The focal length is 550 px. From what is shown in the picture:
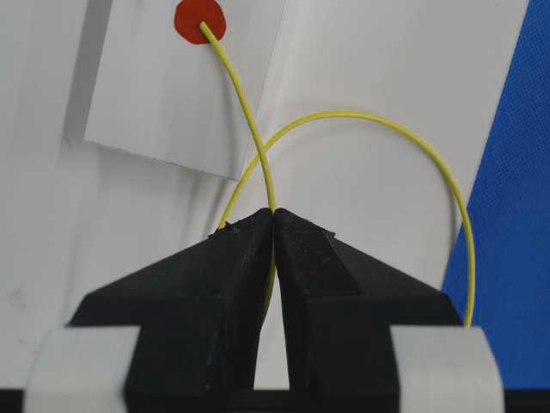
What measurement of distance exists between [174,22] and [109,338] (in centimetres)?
13.5

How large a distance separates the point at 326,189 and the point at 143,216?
0.240 ft

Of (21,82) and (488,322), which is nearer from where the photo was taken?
(21,82)

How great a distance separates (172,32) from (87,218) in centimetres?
7.9

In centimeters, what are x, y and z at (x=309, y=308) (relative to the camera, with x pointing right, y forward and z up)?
(0.6, 7.4, -1.4)

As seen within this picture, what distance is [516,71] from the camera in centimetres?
21.8

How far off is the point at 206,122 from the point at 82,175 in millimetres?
57

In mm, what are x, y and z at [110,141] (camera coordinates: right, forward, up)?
(-52, 185, 21)

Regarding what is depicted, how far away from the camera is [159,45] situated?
0.180 m

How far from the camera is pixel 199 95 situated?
184mm

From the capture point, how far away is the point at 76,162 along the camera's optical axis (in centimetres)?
20.7

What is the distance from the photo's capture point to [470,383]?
62 mm

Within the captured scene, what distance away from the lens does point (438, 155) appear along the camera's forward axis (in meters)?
0.221

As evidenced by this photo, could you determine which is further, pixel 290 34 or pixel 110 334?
pixel 290 34

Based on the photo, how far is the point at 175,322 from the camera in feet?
0.230

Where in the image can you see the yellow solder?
[250,120]

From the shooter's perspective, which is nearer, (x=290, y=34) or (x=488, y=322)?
(x=290, y=34)

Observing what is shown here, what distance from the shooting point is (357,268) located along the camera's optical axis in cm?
9.6
